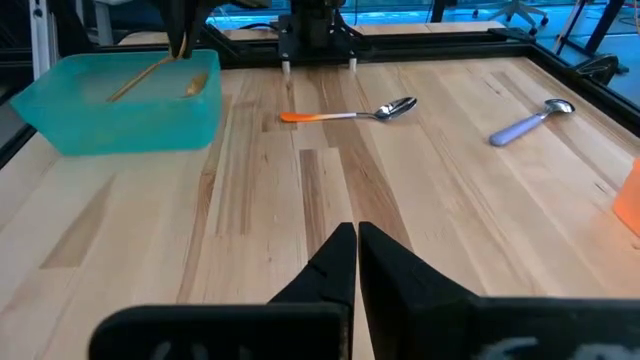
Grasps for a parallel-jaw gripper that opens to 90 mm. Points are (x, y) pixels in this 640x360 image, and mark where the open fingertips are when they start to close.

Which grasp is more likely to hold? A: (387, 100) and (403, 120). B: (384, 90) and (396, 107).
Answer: A

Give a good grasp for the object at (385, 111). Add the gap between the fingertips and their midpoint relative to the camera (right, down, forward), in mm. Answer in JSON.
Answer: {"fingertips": [[390, 98], [405, 122]], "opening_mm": 58, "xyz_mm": [92, -90, 420]}

